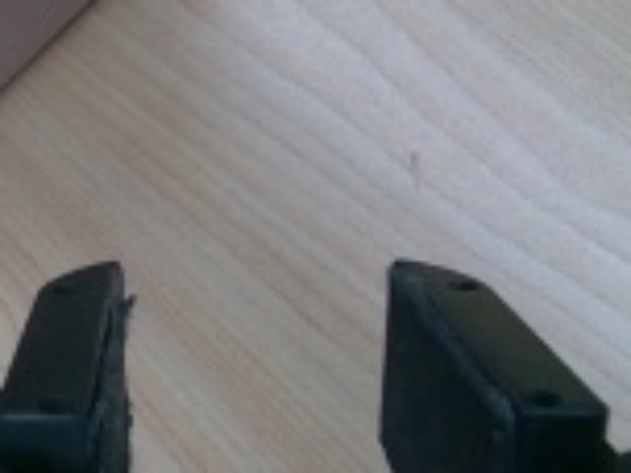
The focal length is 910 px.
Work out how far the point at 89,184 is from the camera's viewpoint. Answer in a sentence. I'd say 22.4 cm.
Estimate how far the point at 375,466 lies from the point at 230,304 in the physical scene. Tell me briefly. About 5.1 cm, straight-line.
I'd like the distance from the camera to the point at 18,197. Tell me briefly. About 22.2 cm.
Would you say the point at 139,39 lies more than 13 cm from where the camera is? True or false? true
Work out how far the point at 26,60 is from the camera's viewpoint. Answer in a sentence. The camera is 22.2 cm from the point at 26,60.
